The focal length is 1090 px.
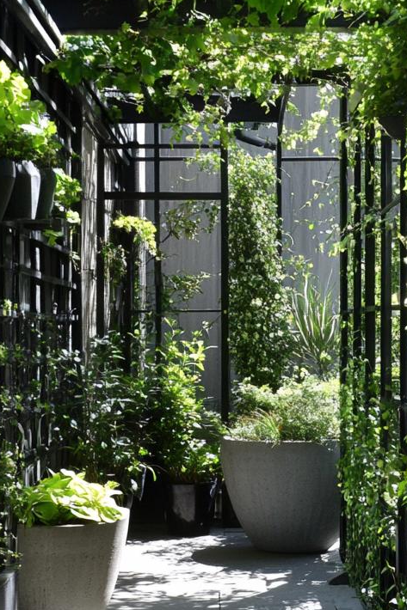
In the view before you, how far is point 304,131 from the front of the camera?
5.39 metres

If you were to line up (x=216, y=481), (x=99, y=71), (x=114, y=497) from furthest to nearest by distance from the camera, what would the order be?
(x=216, y=481) → (x=114, y=497) → (x=99, y=71)

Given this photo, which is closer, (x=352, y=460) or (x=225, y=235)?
(x=352, y=460)

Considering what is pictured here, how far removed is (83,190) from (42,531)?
2.38 m

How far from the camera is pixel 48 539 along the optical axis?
4.40 metres

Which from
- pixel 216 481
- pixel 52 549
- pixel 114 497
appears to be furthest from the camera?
pixel 216 481

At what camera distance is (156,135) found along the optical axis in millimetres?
8194

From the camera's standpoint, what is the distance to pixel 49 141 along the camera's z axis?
404 centimetres

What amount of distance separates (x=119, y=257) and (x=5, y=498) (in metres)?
3.52

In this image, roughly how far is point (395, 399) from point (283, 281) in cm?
402

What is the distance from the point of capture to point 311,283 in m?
8.73

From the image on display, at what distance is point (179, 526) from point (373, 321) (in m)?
2.70

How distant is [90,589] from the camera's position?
14.9ft

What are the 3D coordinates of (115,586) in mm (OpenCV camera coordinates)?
(-458, 1477, 5734)

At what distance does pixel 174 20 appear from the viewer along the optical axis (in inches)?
198

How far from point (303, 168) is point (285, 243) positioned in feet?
3.13

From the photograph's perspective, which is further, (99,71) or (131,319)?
(131,319)

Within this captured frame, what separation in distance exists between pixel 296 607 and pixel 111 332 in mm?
2311

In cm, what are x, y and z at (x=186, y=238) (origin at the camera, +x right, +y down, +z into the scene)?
(-12, -49, 798)

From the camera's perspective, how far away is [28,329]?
4.62 metres

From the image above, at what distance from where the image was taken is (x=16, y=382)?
14.7ft

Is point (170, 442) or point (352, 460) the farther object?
point (170, 442)

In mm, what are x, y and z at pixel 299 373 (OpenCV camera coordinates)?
(708, 502, 7954)
